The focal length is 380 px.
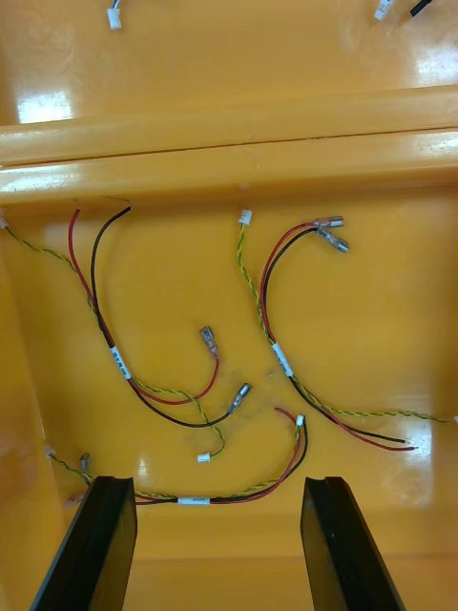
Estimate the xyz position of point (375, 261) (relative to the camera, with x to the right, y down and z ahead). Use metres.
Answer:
(0.092, -0.026, 0.223)

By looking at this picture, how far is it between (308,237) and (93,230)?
128mm

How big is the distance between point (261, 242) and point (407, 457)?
7.07 inches

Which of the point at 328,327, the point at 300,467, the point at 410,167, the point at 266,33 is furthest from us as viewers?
the point at 300,467

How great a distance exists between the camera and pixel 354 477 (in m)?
0.262

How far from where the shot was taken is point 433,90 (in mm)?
144

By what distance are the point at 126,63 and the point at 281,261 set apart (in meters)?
0.138

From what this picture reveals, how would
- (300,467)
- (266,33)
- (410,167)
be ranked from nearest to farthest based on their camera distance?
(410,167) → (266,33) → (300,467)

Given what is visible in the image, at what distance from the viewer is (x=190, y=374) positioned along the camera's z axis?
24.6cm

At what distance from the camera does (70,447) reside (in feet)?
0.867

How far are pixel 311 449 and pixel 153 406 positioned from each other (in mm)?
112

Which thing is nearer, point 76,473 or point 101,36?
point 101,36

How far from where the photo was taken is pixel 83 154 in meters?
0.154

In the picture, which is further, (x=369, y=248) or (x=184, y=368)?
(x=184, y=368)

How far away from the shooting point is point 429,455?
0.839ft

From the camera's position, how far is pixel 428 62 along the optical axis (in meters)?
0.196

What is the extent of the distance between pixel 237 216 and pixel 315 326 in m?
0.083

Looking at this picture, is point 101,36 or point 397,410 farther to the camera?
point 397,410

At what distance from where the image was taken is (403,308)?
0.754 feet

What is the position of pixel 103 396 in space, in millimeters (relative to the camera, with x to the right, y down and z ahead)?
(-79, 62, 253)

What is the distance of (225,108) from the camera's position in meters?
0.149

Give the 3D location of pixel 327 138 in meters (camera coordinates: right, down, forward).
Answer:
(0.042, -0.066, 0.149)

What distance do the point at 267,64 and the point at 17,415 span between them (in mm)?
257
